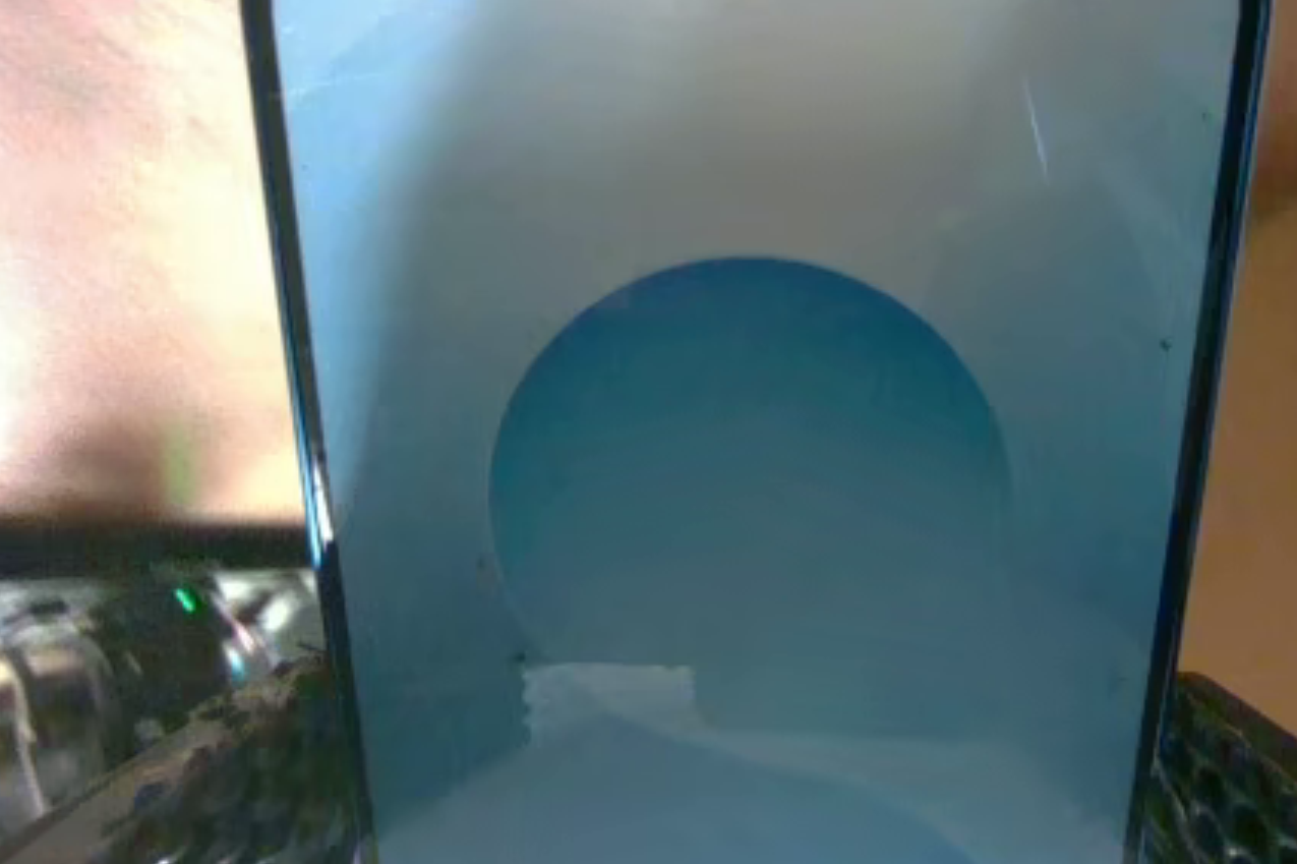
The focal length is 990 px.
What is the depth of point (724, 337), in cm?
8.3
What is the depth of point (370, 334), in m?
0.082
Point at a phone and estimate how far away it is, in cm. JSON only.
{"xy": [758, 145], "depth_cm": 7.8}
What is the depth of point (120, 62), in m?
0.255
